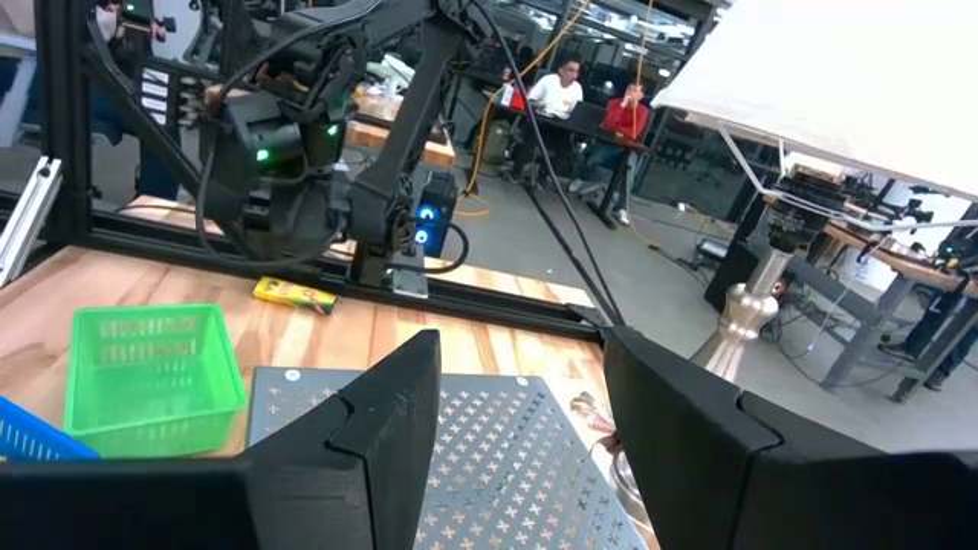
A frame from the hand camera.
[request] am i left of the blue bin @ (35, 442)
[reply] no
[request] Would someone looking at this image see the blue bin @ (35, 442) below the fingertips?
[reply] yes
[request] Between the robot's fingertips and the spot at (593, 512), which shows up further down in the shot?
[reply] the spot at (593, 512)
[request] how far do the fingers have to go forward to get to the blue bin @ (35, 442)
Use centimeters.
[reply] 15.8 cm
